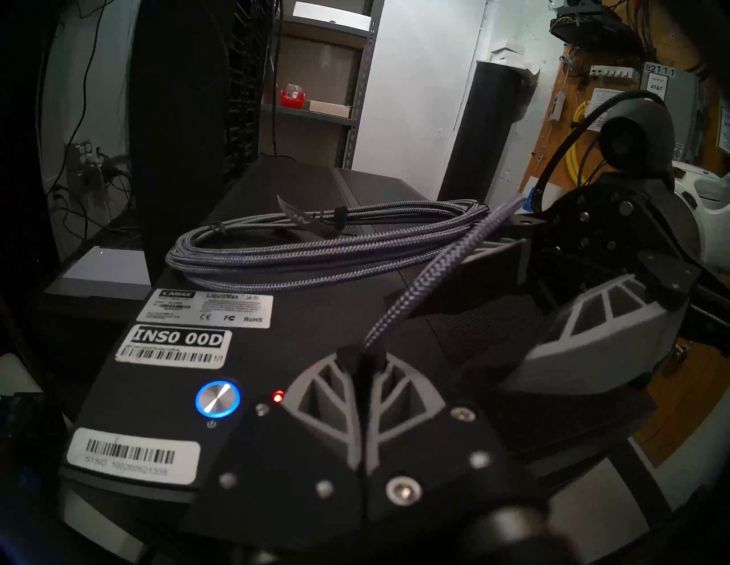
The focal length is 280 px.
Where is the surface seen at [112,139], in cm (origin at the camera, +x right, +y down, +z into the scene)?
(-124.1, -70.1, 110.9)

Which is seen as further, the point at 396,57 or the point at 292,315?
the point at 396,57

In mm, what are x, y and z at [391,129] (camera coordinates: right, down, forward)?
(170, -878, 1556)

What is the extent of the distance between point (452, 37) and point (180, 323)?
1.932m

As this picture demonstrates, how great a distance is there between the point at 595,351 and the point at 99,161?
1610 millimetres

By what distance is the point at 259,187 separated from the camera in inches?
14.63

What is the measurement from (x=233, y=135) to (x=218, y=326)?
41.0cm

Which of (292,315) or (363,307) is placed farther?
(363,307)

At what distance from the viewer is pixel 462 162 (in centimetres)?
152.8

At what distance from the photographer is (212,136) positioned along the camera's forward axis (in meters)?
0.342

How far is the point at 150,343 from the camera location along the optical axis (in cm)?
12.0

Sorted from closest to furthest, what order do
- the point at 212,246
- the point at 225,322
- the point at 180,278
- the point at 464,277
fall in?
the point at 464,277
the point at 225,322
the point at 180,278
the point at 212,246

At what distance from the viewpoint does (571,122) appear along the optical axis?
102.1cm

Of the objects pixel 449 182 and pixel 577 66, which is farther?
pixel 449 182

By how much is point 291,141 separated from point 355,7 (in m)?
0.787

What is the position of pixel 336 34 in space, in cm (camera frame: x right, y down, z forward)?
(-11.9, -112.4, 111.1)

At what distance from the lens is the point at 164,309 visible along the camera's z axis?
141mm

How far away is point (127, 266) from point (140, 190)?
436mm

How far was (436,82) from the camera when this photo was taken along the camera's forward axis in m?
1.459

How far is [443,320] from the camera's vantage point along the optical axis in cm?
18.9

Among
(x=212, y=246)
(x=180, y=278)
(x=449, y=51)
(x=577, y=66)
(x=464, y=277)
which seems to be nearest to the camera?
(x=464, y=277)

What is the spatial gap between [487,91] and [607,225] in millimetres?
1636

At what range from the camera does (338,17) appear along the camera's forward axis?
102.1 cm
